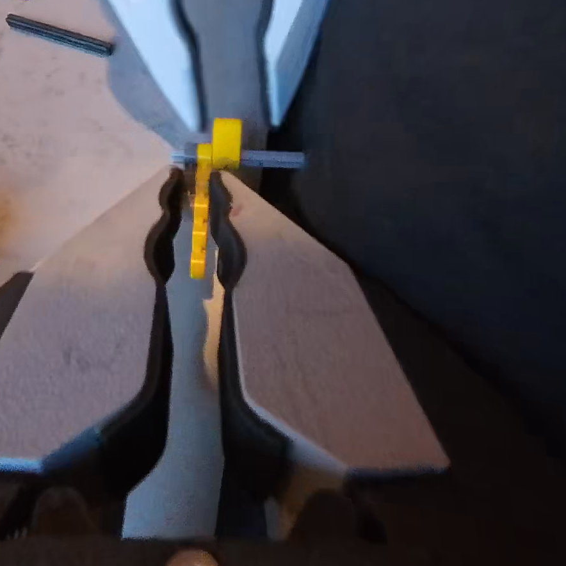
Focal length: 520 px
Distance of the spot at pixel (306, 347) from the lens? 8.4cm
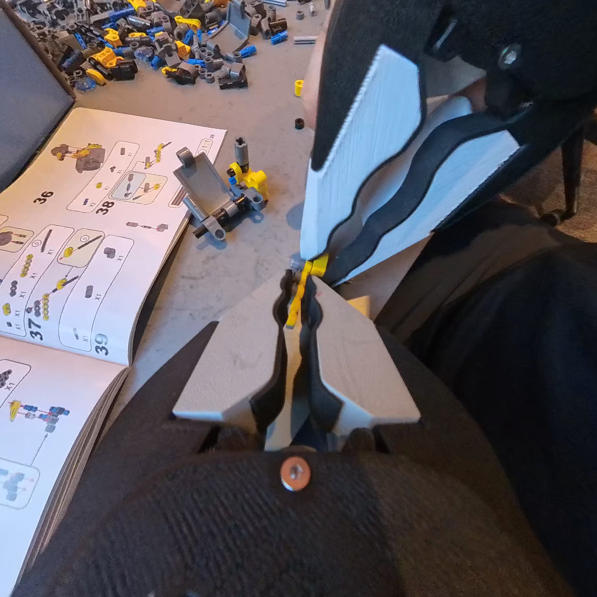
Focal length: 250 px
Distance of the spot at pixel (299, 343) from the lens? 14.5cm
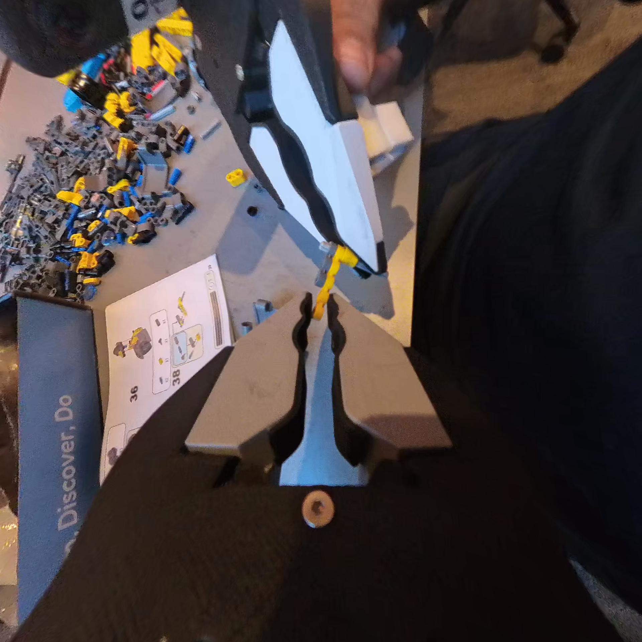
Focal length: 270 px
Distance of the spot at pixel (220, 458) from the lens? 6.2cm
